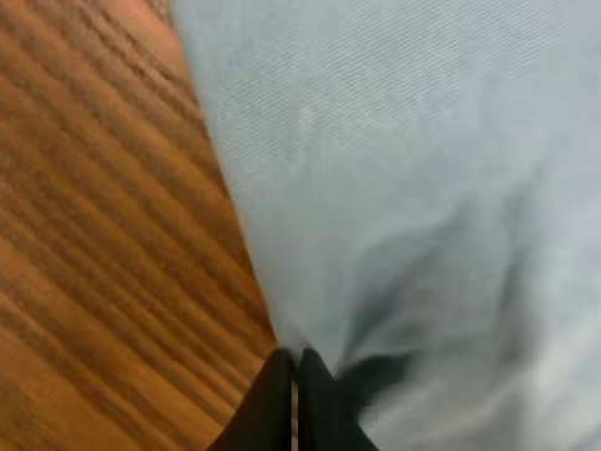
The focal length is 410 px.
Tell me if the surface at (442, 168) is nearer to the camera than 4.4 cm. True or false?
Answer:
false
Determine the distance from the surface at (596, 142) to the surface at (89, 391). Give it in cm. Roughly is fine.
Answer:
14 cm
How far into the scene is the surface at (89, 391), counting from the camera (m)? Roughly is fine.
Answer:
0.11 m
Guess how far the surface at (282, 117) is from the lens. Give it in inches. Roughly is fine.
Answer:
4 in
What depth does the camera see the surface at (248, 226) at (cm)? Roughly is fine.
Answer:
10 cm
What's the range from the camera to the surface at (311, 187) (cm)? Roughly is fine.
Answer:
10 cm
